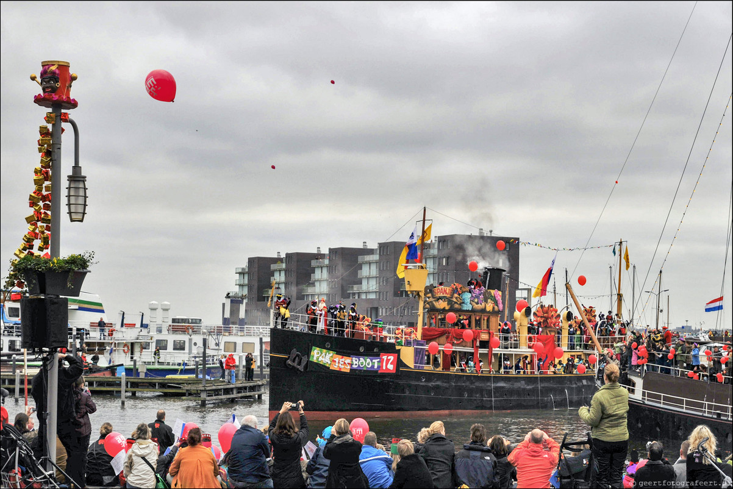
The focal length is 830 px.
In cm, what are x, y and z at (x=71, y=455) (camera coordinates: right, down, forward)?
(-396, 283, 1108)

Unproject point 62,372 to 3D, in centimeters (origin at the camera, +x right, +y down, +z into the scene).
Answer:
(-398, 167, 1080)

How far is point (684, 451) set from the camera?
1071cm

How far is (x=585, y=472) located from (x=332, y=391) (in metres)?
21.1

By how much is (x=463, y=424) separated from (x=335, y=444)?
22.0 m

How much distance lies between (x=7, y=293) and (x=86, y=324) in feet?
147

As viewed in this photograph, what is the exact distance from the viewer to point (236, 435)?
10.2 meters

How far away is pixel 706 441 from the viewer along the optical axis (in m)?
9.86

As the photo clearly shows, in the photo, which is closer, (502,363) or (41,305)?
(41,305)

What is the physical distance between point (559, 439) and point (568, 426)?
13.7 feet

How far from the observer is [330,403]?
102ft

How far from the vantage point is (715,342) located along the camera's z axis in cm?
2814

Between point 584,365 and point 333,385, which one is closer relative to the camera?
point 333,385

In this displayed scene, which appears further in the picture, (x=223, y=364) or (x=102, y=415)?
(x=223, y=364)

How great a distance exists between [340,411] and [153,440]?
18.7 meters

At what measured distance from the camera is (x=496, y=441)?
10.6m

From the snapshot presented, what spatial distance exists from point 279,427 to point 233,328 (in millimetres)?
59879

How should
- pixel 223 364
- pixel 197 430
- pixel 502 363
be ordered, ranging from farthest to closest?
pixel 223 364
pixel 502 363
pixel 197 430

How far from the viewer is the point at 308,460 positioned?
11969mm

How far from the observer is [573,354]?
39812mm

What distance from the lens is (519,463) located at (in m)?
10.2

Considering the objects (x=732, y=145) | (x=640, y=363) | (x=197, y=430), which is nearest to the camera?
(x=197, y=430)

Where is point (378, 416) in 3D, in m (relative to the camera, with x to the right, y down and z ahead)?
(0.46, 6.59, 31.69)
